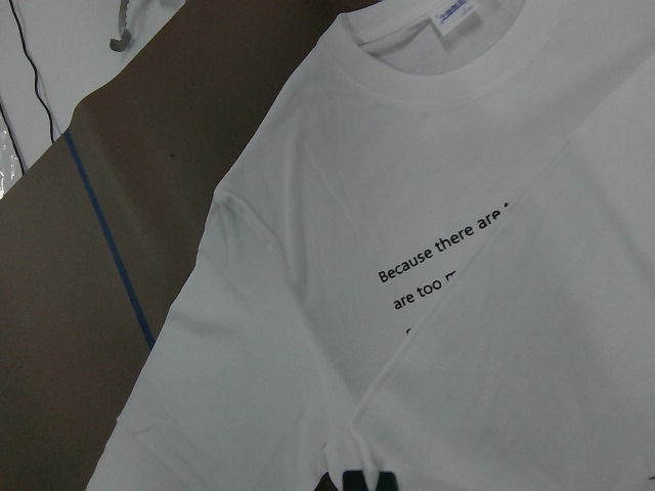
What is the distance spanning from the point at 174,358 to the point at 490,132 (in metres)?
0.349

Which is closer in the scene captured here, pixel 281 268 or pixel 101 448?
pixel 281 268

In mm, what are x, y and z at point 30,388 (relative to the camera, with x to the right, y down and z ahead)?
(-359, 174, 567)

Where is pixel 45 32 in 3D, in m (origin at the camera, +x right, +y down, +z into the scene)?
(-0.427, -0.320, 0.710)

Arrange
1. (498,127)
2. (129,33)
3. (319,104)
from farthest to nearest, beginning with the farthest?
(129,33) > (319,104) > (498,127)

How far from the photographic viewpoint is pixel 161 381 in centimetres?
46.8

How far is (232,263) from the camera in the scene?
0.428 m

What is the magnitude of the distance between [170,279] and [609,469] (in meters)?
0.381

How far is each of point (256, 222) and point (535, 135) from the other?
23.2 centimetres

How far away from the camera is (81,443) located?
524 mm

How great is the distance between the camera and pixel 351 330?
376 millimetres

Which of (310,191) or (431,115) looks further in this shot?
(310,191)

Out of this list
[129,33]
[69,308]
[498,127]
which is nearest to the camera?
[498,127]

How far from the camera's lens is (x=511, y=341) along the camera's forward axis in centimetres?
28.3

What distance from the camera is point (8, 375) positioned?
58.7cm

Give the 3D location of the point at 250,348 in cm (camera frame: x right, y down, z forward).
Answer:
(-7.0, 9.3, 42.0)

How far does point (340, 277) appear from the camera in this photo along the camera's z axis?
380mm

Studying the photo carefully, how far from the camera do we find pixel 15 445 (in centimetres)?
58.1

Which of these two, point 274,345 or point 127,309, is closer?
point 274,345

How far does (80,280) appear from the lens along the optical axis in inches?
20.60

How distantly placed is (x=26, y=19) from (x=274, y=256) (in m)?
0.646

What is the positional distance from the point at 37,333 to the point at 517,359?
1.761 feet

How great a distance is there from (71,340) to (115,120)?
0.250 meters
